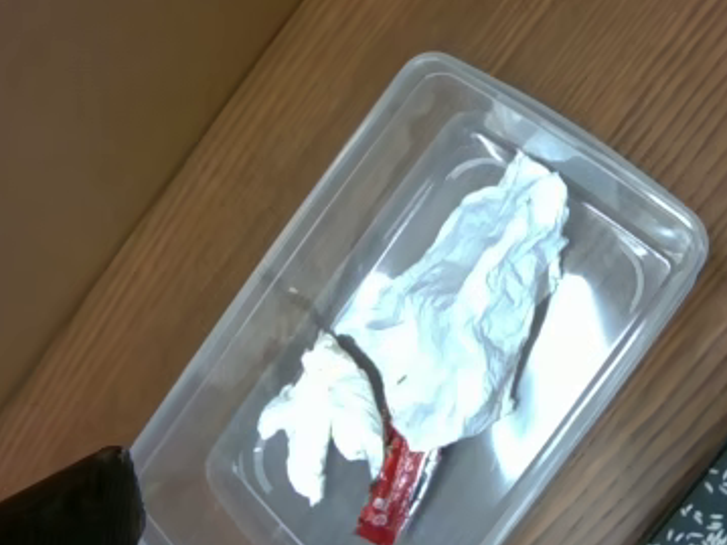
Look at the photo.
Centering the claw on the red wrapper at (393, 491) means moving it 3.6 cm to the left and 22.1 cm down.
The side offset from the fingertips to the crumpled white paper at (458, 296) works out to 0.2 cm to the right.
Along the tool axis, the crumpled white paper at (458, 296) sits beyond the tool tip by 26.0 cm.
